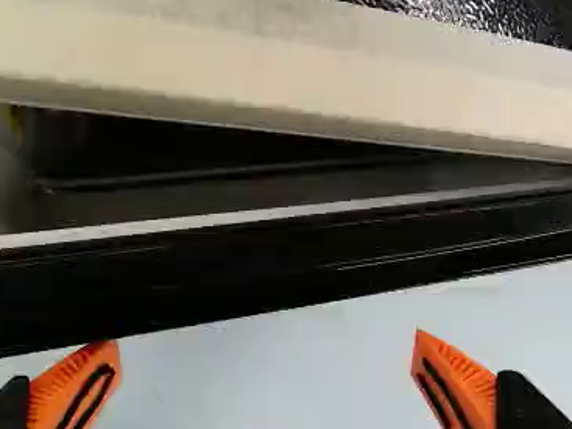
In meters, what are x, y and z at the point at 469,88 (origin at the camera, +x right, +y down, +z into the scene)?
(0.083, -0.056, 0.182)

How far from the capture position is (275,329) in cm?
93.3

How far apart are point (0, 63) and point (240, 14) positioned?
88 millimetres

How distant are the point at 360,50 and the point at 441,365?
0.135 meters

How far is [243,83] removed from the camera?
0.496 ft

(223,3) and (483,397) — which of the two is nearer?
(483,397)

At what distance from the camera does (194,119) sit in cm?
15.0

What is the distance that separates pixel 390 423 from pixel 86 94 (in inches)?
44.06

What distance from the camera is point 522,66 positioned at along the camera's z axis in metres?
0.194

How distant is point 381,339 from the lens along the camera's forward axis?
1019mm

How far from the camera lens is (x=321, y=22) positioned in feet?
0.539

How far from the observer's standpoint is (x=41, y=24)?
0.435ft

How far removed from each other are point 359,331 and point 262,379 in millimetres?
295

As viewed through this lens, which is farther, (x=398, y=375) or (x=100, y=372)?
(x=398, y=375)

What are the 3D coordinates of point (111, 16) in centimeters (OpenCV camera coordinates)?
(-6.3, -7.1, 14.0)

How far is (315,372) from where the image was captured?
3.117ft

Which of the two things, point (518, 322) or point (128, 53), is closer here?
point (128, 53)
